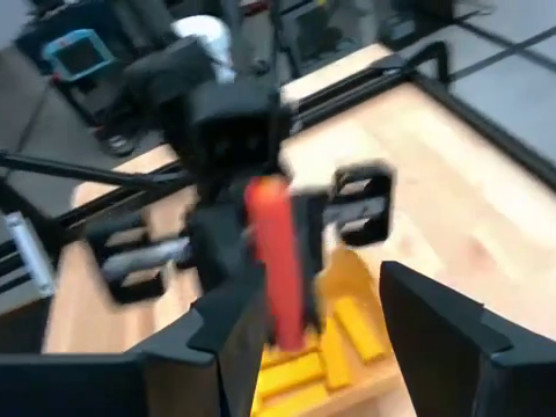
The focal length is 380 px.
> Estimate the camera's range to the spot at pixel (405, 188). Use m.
About 0.518 m.
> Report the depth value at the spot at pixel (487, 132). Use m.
About 0.516 m.
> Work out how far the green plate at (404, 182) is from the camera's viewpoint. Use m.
Green plate not visible.
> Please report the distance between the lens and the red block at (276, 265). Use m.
About 0.158 m.
